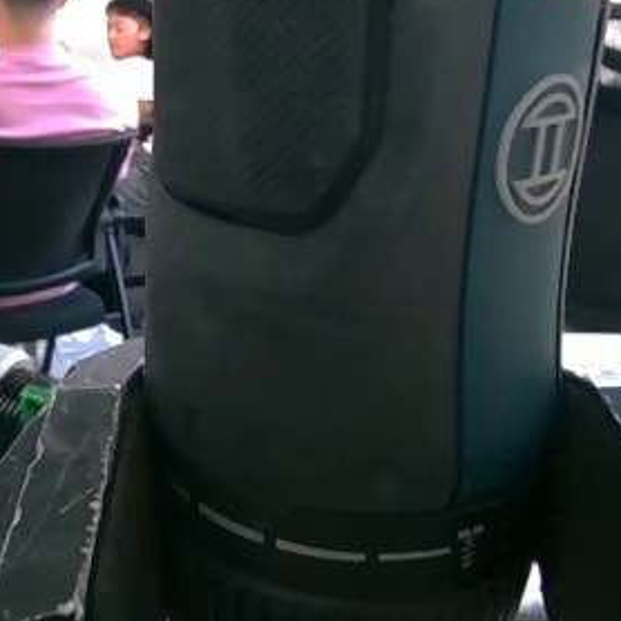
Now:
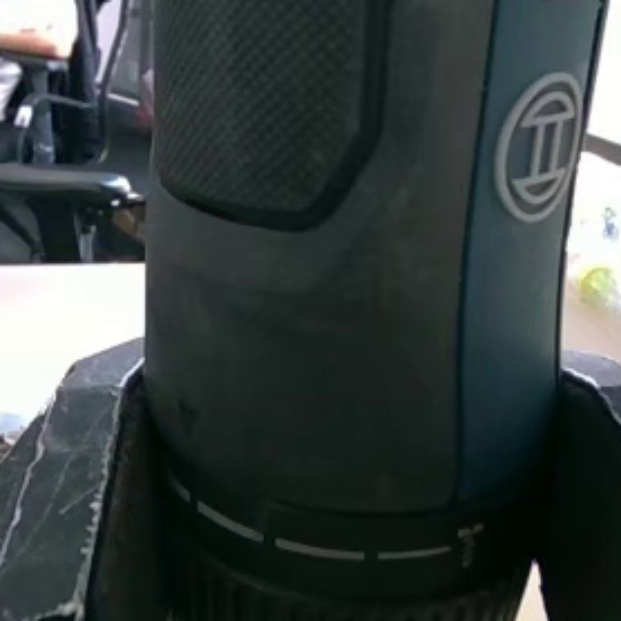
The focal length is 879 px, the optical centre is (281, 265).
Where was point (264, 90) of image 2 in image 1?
on the gripper
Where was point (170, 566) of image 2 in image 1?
on the gripper
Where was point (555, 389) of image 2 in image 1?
on the gripper
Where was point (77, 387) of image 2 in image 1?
on the gripper
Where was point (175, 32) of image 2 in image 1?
on the gripper
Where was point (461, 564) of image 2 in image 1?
on the gripper
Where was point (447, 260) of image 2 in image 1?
on the gripper
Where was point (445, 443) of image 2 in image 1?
on the gripper
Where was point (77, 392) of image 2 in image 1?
on the gripper
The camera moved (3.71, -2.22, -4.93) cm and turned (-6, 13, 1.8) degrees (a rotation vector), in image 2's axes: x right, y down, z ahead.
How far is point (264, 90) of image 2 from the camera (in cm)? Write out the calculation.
Match in image 1: it moves with the camera, so can't triangulate
Depth by eye ≈ 6.1 cm
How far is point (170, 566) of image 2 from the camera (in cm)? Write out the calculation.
Match in image 1: it moves with the camera, so can't triangulate
Depth by eye ≈ 8.3 cm
